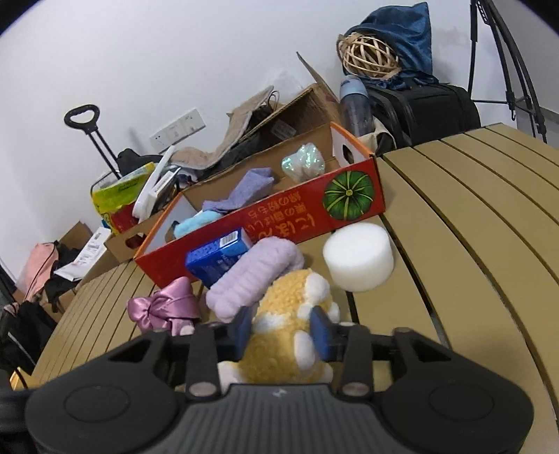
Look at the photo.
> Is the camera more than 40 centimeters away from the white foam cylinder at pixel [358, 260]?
No
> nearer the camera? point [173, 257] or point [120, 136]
Point [173, 257]
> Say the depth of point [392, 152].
Around 37.9 centimeters
